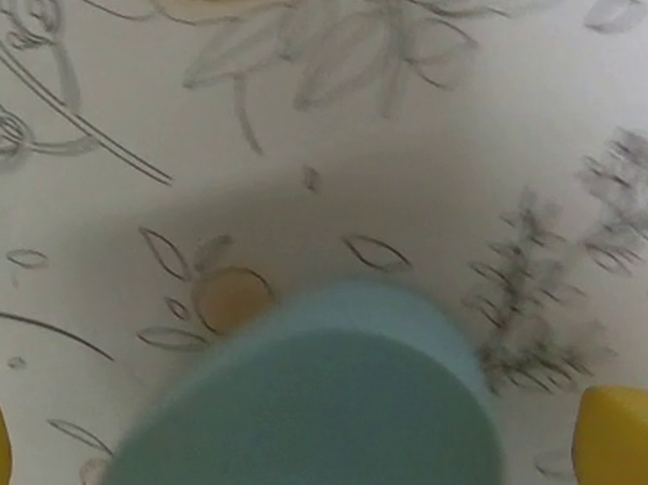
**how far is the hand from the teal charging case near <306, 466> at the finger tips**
About 0.7 centimeters.

